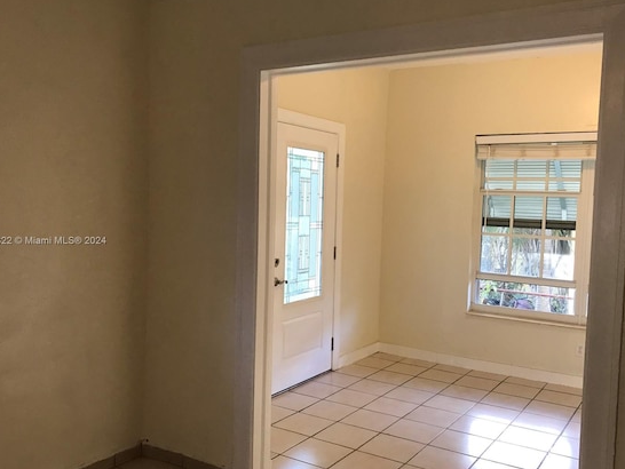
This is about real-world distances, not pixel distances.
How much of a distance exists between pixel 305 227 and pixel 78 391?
2.08 meters

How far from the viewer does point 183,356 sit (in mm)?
3275

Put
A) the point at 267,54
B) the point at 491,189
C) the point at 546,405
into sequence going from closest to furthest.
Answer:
1. the point at 267,54
2. the point at 546,405
3. the point at 491,189

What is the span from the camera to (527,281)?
5.04 m

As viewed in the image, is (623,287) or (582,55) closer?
(623,287)

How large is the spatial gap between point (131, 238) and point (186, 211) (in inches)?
14.0

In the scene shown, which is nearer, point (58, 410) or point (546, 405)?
point (58, 410)

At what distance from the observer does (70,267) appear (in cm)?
301

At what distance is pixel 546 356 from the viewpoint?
4.88 m

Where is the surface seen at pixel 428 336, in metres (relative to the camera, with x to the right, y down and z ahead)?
(1.05, 0.93, 5.40)

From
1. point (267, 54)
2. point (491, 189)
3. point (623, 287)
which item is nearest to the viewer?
point (623, 287)

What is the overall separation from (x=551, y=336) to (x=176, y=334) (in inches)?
123

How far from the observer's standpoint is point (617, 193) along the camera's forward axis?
2.15 metres

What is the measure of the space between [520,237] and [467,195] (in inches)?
22.4

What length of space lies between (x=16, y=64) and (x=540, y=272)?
409 centimetres

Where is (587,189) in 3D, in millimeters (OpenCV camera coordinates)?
(2189, -359, 4741)

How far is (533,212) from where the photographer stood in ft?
16.5

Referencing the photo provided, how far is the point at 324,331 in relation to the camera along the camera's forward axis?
4908 mm

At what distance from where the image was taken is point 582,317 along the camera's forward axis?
15.7ft

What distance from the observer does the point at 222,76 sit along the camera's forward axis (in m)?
3.07

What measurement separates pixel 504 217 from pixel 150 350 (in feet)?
10.5

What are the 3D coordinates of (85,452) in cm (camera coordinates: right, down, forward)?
(-118, 113, 314)

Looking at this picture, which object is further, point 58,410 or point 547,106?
point 547,106
